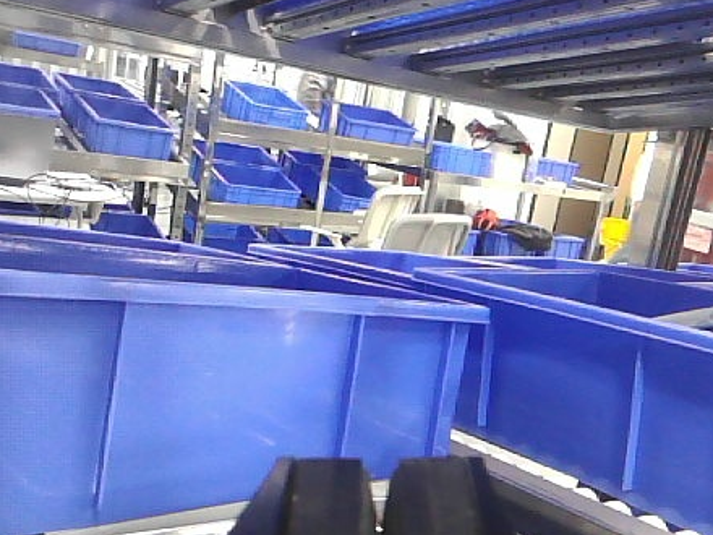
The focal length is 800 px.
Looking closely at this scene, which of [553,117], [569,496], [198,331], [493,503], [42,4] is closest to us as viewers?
[493,503]

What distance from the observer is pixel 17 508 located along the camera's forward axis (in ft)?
1.724

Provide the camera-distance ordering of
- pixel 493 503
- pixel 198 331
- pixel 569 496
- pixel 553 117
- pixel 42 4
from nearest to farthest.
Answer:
pixel 493 503, pixel 198 331, pixel 569 496, pixel 42 4, pixel 553 117

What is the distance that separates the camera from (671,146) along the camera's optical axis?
152.7 centimetres

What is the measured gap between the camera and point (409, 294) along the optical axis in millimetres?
838

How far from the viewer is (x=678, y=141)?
151.5 cm

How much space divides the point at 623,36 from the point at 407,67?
348 millimetres

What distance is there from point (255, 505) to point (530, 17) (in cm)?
96.1

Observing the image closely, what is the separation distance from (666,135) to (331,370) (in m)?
1.125

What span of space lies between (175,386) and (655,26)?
72.5 centimetres

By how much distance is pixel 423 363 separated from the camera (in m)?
0.712

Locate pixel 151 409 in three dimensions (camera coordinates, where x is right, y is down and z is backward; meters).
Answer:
(-0.144, 0.100, -0.566)

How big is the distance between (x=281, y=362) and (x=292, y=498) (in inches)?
20.71

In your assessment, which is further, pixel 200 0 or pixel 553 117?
pixel 553 117

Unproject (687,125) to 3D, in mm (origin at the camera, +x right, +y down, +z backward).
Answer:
(592, -253, -1433)

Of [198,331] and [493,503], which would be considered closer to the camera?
[493,503]

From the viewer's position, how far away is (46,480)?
0.534m

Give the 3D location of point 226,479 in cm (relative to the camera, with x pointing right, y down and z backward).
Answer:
(-10.0, 16.3, -61.6)

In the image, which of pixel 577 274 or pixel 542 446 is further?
pixel 577 274

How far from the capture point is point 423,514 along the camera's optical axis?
98 mm

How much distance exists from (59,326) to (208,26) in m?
0.657

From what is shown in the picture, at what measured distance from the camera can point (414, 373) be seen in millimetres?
702

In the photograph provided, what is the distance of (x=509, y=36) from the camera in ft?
3.468
